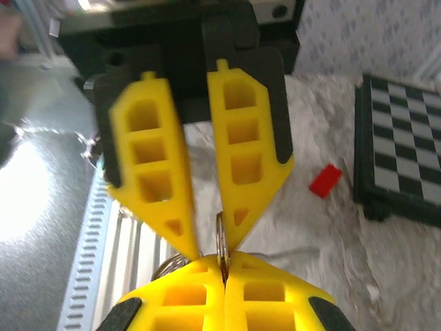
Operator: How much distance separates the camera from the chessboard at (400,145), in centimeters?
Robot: 51.2 centimetres
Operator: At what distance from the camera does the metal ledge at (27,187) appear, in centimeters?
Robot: 43.3 centimetres
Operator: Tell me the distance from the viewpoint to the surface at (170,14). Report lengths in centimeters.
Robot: 9.5 centimetres
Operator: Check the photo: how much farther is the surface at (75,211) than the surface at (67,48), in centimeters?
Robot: 32.3 centimetres
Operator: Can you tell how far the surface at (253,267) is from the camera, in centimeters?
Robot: 8.1 centimetres
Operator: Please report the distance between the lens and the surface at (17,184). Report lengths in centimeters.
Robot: 43.3 centimetres
